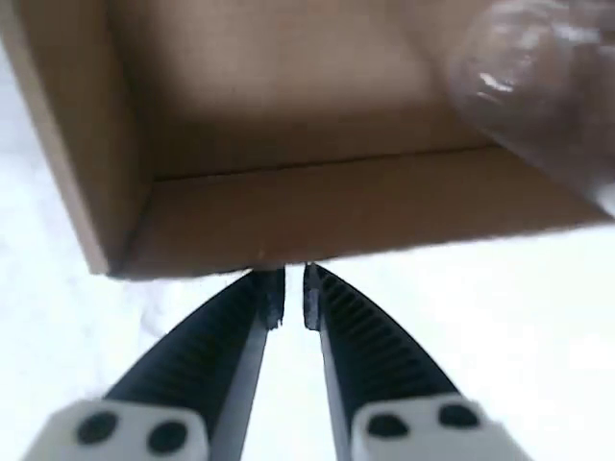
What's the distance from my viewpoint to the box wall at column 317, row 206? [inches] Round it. roughly 5 inches
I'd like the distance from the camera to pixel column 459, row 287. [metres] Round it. roughly 0.18 metres
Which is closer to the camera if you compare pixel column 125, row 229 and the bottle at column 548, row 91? pixel column 125, row 229
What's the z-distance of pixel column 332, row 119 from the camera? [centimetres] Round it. roughly 14 centimetres
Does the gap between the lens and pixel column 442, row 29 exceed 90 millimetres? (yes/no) yes
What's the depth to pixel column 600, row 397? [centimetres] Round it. roughly 22 centimetres
